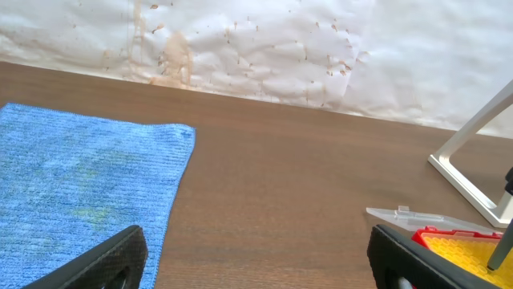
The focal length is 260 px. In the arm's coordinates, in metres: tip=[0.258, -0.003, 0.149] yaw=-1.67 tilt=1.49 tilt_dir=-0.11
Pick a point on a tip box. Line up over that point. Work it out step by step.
Tip box: at (460, 246)
Going straight down, the gripper lands: below the image
Error right in the image ≈ 0.251 m
Error up in the image ≈ 0.137 m
Image right, in the arm's axes = (cos(yaw), sin(yaw)) = (cos(-1.67), sin(-1.67)) = (-0.099, -0.995)
Image up, in the arm's axes = (-sin(yaw), cos(yaw)) = (0.995, -0.099)
Move = error right × image right + error up × image up = 0.251 × (-0.099, -0.995) + 0.137 × (0.995, -0.099) = (0.111, -0.263) m
Target = tip + move = (0.258, -0.003) + (0.111, -0.263) = (0.369, -0.266) m
Distance to move = √(0.111² + (-0.263)²) = 0.285 m
Lined up before moving (within 0.02 m)? 0.285 ≥ 0.02, so no
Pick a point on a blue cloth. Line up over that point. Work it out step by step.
Blue cloth: at (76, 189)
Going straight down, the gripper lands: below the image
Error right in the image ≈ -0.187 m
Error up in the image ≈ 0.149 m
Image right, in the arm's axes = (cos(yaw), sin(yaw)) = (cos(-1.67), sin(-1.67)) = (-0.099, -0.995)
Image up, in the arm's axes = (-sin(yaw), cos(yaw)) = (0.995, -0.099)
Move = error right × image right + error up × image up = -0.187 × (-0.099, -0.995) + 0.149 × (0.995, -0.099) = (0.167, 0.171) m
Target = tip + move = (0.258, -0.003) + (0.167, 0.171) = (0.425, 0.168) m
Distance to move = √(0.167² + 0.171²) = 0.239 m
Lined up before moving (within 0.02 m)? 0.239 ≥ 0.02, so no
